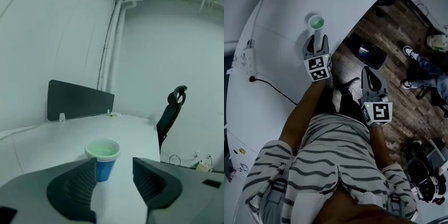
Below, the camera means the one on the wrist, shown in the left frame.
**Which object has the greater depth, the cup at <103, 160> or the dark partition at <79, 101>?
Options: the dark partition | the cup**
the dark partition

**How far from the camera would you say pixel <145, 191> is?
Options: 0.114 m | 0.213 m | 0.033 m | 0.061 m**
0.061 m

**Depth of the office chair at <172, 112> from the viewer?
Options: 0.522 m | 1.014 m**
0.522 m

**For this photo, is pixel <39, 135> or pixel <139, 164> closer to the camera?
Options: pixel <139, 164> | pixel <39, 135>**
pixel <139, 164>

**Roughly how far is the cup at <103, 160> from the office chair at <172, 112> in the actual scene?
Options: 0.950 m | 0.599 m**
0.599 m

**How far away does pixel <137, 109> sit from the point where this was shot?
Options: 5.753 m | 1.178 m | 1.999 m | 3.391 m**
1.178 m

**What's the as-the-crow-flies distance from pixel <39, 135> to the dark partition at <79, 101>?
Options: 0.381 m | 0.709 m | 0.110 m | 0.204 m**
0.381 m

